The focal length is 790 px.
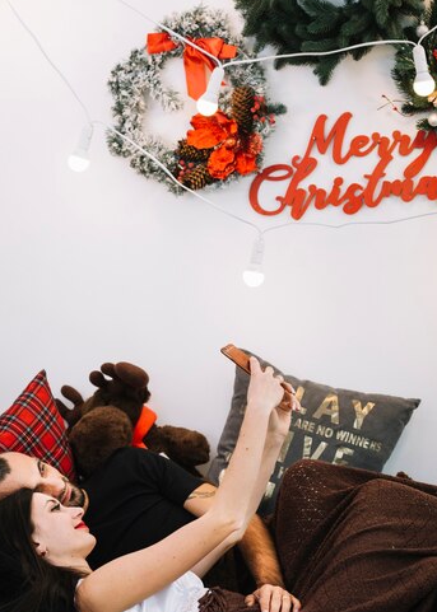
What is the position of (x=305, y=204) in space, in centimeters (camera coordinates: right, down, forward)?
(30, -35, 274)

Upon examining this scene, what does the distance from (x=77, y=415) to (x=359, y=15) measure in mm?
1589

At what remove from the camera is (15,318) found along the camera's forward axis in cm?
300

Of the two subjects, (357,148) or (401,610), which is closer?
(401,610)

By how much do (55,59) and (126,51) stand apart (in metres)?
0.28

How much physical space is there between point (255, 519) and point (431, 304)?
3.10 feet

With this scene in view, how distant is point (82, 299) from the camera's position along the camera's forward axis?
2961mm

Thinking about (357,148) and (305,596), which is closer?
(305,596)

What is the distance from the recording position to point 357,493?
2.08 meters

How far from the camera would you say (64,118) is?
291 cm

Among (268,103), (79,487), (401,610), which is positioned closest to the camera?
(401,610)

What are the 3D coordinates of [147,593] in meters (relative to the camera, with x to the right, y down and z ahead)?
(-0.16, 0.63, 1.73)

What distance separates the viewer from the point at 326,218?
108 inches

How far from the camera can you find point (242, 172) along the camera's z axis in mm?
2694

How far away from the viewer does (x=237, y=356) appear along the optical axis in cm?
190

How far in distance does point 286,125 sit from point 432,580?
1.59 metres

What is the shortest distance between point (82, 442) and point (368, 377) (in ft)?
3.24

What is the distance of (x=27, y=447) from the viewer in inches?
89.6

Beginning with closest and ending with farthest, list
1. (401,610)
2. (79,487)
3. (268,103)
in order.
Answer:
(401,610)
(79,487)
(268,103)

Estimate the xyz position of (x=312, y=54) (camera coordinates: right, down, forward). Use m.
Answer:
(0.28, -0.75, 2.35)

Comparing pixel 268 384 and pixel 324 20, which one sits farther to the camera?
pixel 324 20

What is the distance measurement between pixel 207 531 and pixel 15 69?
1959 millimetres

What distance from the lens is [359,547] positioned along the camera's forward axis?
1900mm
